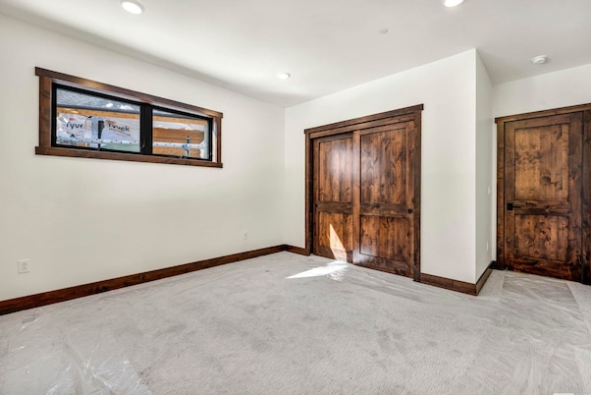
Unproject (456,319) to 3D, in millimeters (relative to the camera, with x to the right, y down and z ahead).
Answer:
(1396, 1056, 2299)

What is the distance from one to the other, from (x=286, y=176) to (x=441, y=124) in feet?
8.84

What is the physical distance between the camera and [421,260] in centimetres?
329

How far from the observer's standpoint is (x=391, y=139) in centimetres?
364

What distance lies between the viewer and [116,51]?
9.97 feet

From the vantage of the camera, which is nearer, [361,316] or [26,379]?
[26,379]

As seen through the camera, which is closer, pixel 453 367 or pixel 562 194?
pixel 453 367

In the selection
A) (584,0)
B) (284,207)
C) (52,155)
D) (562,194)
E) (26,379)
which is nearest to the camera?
(26,379)

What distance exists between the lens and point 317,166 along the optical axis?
4.63m

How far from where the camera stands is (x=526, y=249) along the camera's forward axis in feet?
11.8

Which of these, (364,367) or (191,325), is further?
(191,325)

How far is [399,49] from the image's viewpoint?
9.61ft

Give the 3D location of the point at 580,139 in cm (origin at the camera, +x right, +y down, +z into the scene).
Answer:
(347, -71, 324)

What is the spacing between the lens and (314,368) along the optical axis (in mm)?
1669

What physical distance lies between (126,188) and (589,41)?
204 inches

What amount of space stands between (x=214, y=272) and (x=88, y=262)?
1.39m

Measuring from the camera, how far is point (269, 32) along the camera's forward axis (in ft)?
8.70

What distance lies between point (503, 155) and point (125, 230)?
16.5 feet

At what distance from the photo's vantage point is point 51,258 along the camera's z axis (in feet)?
8.74

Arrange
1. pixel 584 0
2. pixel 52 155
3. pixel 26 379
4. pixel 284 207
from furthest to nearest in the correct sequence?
pixel 284 207 → pixel 52 155 → pixel 584 0 → pixel 26 379

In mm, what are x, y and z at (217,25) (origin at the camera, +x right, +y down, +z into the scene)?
(-725, -1603, 2527)

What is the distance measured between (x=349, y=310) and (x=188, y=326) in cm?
141

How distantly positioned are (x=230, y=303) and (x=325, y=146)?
9.41 feet
